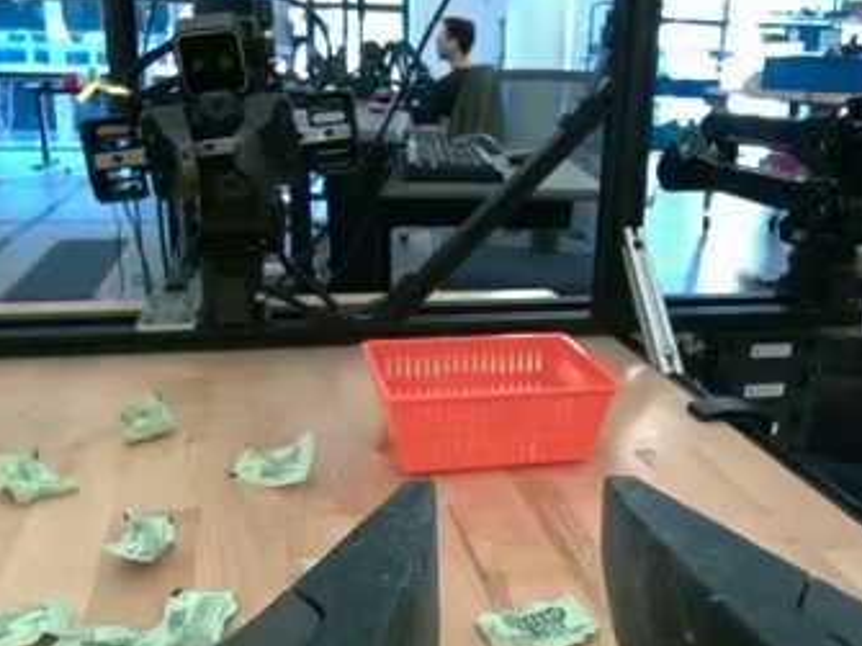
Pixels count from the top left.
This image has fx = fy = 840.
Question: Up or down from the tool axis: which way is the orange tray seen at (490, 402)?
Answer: down

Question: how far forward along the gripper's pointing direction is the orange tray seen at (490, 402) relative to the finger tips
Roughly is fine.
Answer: 15 in

